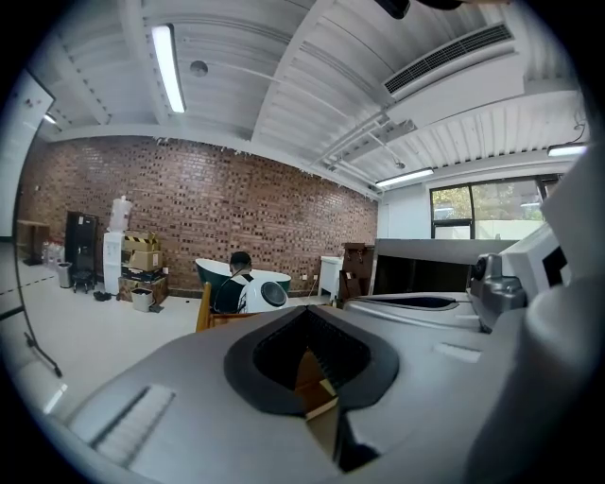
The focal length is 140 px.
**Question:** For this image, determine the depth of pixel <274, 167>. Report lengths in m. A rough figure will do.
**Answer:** 2.4 metres

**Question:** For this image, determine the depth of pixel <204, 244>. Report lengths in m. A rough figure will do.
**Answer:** 1.9 metres

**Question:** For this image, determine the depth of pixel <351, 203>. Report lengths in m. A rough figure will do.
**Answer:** 3.2 metres

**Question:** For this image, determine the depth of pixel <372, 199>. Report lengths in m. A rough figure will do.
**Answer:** 3.7 metres

